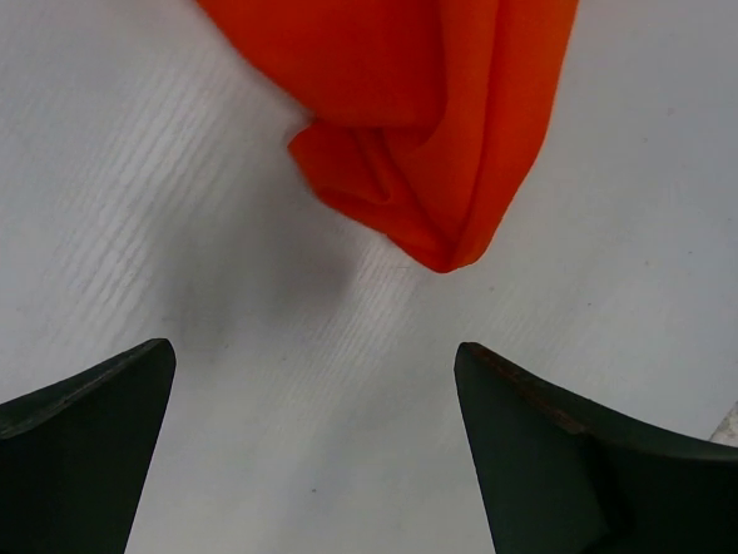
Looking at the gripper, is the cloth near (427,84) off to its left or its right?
Confirmed: right.

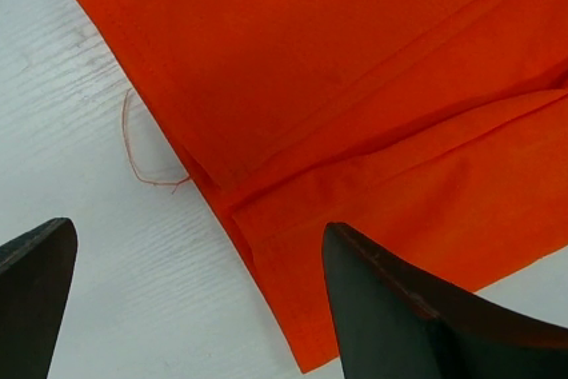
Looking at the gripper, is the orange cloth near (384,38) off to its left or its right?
Confirmed: right.

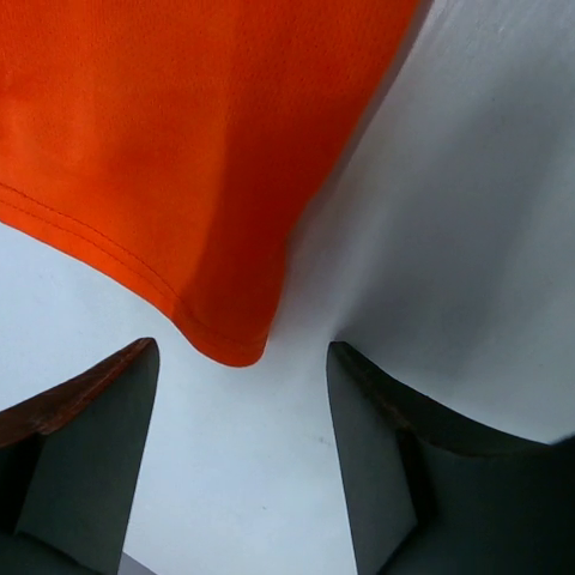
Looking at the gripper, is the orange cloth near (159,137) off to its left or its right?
Confirmed: left.

